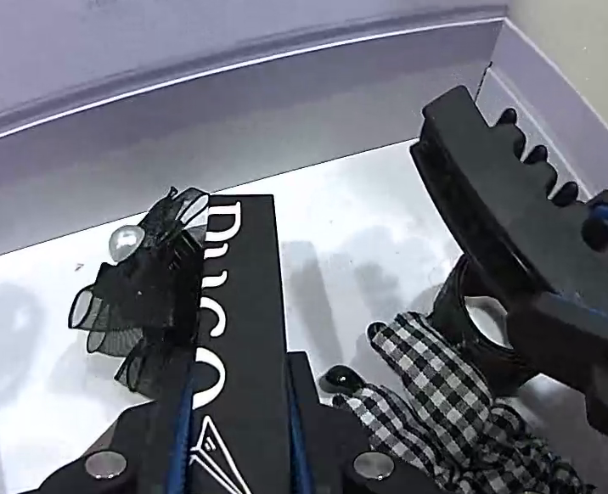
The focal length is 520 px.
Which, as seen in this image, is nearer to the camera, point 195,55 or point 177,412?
point 177,412

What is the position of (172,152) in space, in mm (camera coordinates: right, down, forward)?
(-41, -30, 160)

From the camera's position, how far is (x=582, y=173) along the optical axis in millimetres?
152

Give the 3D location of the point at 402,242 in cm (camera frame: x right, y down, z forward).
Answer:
(3.4, -0.1, 17.8)

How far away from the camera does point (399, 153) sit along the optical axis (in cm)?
19.7

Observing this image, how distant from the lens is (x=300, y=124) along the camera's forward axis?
17.1cm

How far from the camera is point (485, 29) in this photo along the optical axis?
0.162m

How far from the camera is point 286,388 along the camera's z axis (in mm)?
103

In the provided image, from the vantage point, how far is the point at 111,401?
0.145 meters

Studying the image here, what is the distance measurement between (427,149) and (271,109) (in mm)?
62

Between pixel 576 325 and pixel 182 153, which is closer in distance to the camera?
pixel 576 325

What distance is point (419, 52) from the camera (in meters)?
0.162

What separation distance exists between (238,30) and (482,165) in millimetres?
77

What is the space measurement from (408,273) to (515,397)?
2.14 inches

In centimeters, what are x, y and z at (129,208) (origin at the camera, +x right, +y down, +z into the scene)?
(-6.0, -1.3, 17.3)

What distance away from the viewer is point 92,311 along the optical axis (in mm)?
127

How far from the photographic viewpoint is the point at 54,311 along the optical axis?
15.8 cm

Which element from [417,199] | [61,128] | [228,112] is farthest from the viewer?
[417,199]

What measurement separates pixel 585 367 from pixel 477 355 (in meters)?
0.045

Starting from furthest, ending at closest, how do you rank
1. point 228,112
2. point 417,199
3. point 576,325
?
point 417,199 → point 228,112 → point 576,325

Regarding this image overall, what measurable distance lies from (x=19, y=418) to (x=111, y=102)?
10.2 centimetres

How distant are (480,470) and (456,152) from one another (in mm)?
77

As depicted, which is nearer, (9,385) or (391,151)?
(9,385)
